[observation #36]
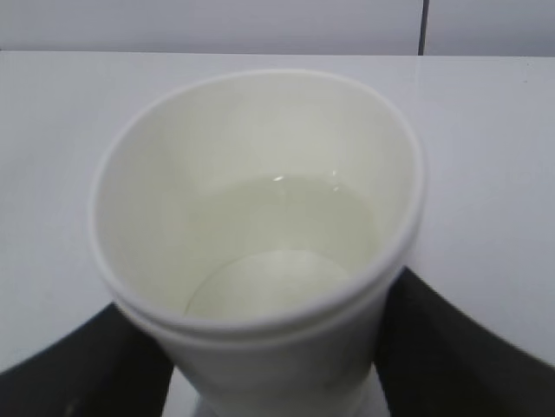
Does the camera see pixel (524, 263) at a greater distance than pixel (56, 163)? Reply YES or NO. NO.
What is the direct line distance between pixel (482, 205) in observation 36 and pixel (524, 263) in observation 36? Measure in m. 0.034
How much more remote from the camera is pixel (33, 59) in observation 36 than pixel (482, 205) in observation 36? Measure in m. 0.202
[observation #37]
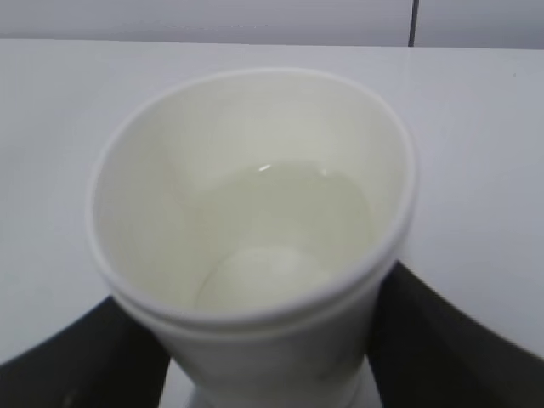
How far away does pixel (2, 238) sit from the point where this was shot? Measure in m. 0.206
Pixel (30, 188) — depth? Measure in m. 0.233
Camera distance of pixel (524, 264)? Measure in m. 0.163
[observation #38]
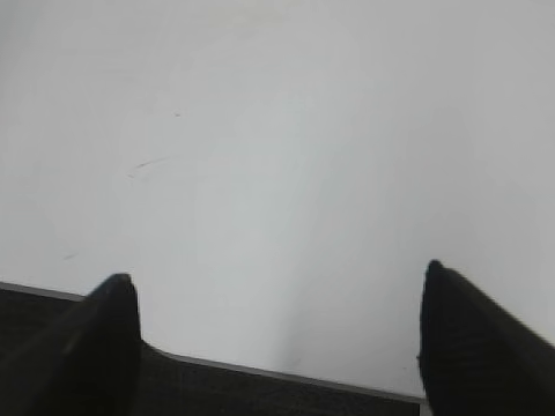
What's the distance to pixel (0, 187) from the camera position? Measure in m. 0.390
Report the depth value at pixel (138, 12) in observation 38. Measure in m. 0.462
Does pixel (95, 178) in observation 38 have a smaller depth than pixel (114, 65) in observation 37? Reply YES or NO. NO.
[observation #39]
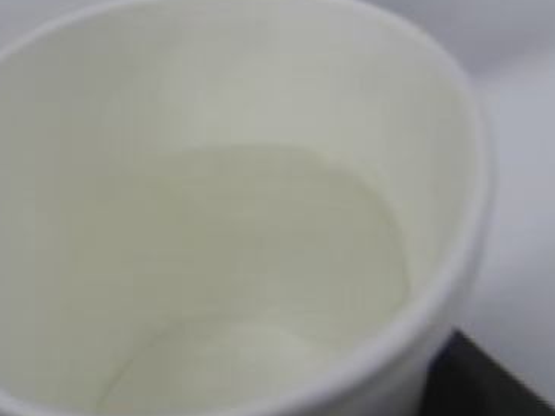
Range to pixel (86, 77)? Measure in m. 0.115
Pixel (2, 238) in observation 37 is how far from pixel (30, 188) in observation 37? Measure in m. 0.037
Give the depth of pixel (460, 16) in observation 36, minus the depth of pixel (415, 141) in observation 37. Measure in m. 0.078
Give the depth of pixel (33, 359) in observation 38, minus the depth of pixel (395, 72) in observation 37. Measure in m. -0.196
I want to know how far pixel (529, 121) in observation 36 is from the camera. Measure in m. 0.232
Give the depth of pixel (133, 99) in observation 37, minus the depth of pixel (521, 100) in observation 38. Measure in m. -0.108
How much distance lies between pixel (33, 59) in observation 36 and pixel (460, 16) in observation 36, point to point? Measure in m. 0.363
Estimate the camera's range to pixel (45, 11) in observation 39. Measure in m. 0.379
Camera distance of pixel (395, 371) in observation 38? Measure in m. 0.321
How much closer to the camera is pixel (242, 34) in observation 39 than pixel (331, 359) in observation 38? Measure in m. 0.211
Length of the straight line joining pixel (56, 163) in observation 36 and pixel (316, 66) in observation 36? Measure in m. 0.187
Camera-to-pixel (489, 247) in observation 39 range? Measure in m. 0.246
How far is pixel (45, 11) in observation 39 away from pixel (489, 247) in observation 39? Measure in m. 0.256
